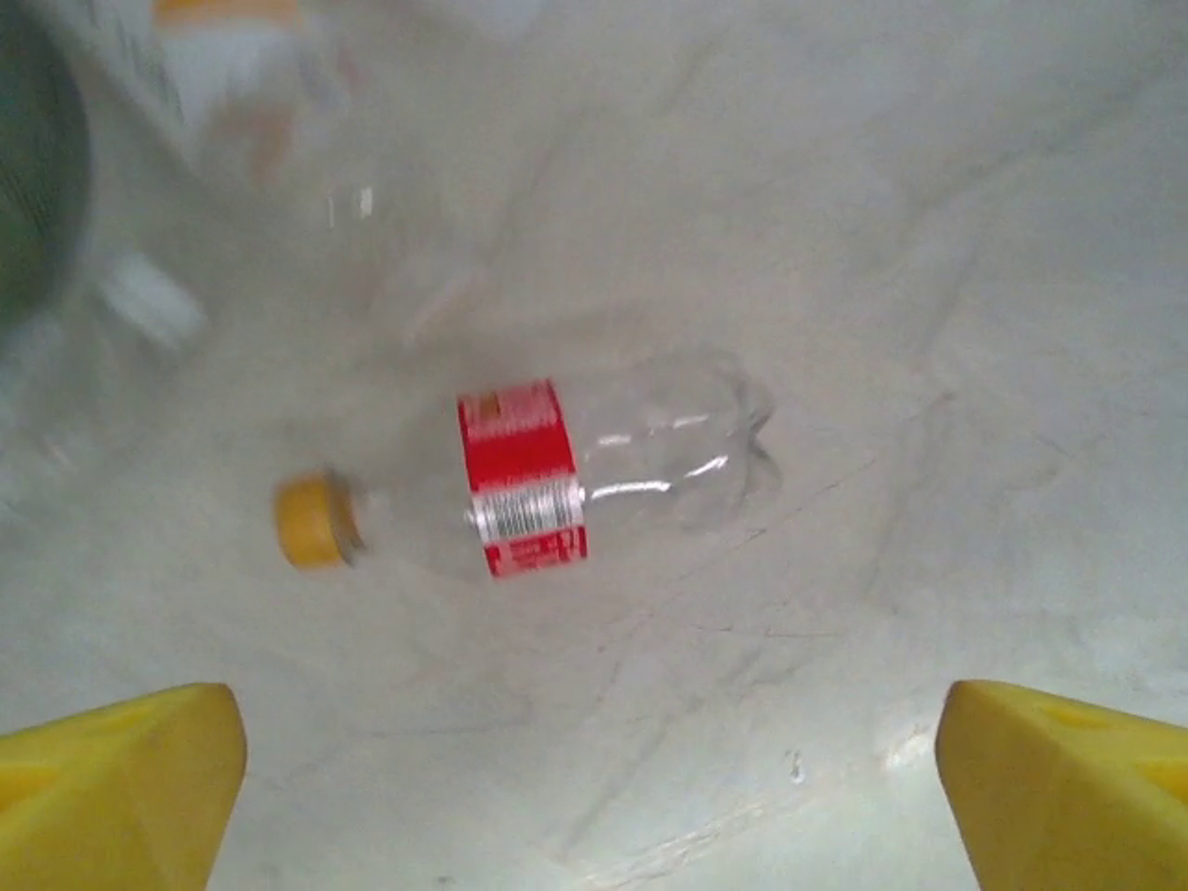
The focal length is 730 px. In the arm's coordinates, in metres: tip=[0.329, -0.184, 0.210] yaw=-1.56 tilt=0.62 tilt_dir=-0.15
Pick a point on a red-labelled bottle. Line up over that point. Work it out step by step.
Red-labelled bottle: at (613, 474)
Where the gripper would land: (533, 617)
Error right in the image ≈ 0.026 m
Error up in the image ≈ 0.050 m
Image right, in the arm's axes = (cos(yaw), sin(yaw)) = (cos(-1.56), sin(-1.56)) = (0.011, -1.000)
Image up, in the arm's axes = (-sin(yaw), cos(yaw)) = (1.000, 0.011)
Move = error right × image right + error up × image up = 0.026 × (0.011, -1.000) + 0.050 × (1.000, 0.011) = (0.050, -0.025) m
Target = tip + move = (0.329, -0.184) + (0.050, -0.025) = (0.379, -0.209) m
Distance to move = √(0.050² + (-0.025)²) = 0.056 m
Lined up before moving (within 0.02 m)? 0.056 ≥ 0.02, so no
